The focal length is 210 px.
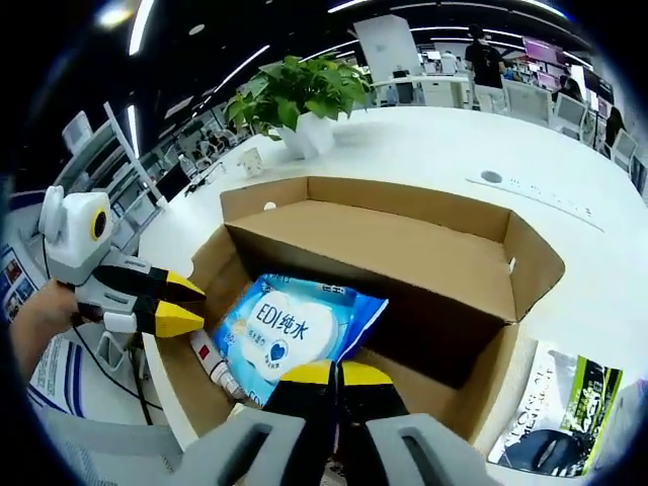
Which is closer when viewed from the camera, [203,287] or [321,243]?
[321,243]

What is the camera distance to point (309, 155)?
53.7cm

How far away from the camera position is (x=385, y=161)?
1.310 feet

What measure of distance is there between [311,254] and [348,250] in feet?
0.089

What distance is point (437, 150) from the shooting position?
14.90 inches

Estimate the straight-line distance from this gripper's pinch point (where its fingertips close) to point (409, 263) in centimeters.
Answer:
6.5

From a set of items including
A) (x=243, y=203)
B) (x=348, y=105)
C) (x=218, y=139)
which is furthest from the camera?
(x=218, y=139)

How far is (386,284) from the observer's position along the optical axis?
0.123 metres

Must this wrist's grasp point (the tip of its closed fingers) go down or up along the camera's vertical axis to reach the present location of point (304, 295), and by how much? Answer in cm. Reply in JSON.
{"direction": "up", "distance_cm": 2.6}

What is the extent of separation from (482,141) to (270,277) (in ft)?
1.786

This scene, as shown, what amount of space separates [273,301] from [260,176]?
514 millimetres

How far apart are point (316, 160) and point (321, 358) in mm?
505

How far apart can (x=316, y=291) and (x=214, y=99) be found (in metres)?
6.938

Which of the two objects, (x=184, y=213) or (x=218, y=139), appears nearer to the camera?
(x=184, y=213)

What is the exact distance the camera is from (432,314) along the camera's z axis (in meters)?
0.112

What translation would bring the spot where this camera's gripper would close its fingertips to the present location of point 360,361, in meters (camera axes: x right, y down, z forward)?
(0.013, 0.034, 0.045)

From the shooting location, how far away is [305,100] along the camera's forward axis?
38.6cm

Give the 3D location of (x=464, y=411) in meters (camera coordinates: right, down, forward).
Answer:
(0.069, 0.080, 0.076)

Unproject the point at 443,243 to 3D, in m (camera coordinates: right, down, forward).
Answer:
(0.098, -0.015, 0.172)

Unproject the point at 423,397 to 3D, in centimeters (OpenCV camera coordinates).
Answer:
(7.1, 10.8, 13.3)

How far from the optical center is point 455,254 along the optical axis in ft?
0.488

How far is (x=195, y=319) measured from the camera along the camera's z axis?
0.513 feet

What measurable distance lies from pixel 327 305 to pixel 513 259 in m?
0.153

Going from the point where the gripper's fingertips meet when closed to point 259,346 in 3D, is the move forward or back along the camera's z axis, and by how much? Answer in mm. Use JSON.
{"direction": "forward", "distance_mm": 36}

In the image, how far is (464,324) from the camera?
9.9 cm

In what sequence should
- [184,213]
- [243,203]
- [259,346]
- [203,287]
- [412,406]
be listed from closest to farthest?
[412,406] < [259,346] < [203,287] < [243,203] < [184,213]

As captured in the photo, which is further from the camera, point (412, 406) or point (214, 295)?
point (214, 295)
